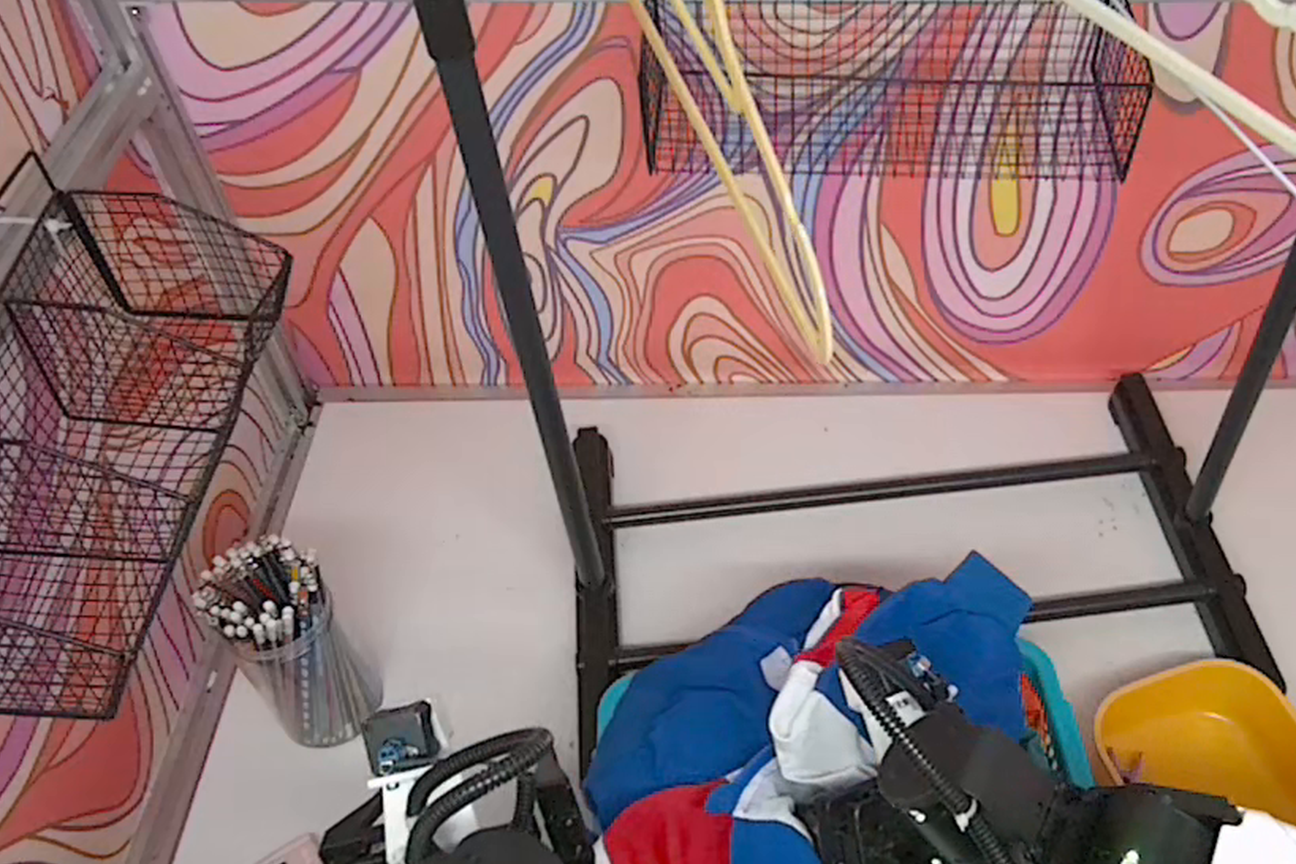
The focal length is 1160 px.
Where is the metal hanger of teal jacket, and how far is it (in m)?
(1146, 48), 0.646 m
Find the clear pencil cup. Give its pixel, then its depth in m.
(268, 602), 0.835 m
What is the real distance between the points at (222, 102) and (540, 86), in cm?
27.1
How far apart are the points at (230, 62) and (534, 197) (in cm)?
27.0
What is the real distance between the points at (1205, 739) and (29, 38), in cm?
105.8
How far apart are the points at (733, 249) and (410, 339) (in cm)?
35.4
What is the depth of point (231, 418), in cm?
83.6
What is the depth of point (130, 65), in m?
0.932
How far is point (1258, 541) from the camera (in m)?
1.090
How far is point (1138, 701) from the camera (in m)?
0.922
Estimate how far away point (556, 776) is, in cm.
67.2
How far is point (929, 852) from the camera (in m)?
0.593
